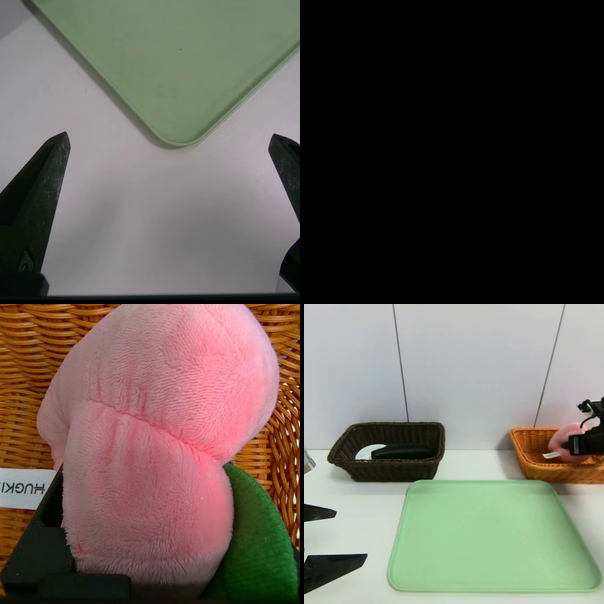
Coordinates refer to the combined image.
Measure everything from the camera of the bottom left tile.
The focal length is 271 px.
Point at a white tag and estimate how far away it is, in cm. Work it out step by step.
Pixel: (14, 487)
Edges: (14, 508), (16, 469)
Size in pixels = √((16 - 14)² + (508 - 469)²) = 39 px
Real size ≈ 2.8 cm
Depth = focal length × real size / size in pixels = 271 × 2.8 / 39 = 19.5 cm
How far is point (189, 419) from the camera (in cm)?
6.6
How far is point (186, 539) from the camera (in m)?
0.062
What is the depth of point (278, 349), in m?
0.160
